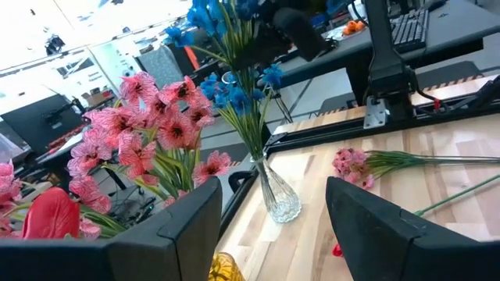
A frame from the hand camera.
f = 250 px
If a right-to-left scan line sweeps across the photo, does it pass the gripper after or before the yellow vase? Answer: Before.
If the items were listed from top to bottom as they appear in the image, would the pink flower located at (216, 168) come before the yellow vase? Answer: Yes.
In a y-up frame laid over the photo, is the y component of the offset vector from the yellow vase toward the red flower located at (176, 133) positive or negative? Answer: Positive.
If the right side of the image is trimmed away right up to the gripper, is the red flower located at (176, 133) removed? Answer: No.
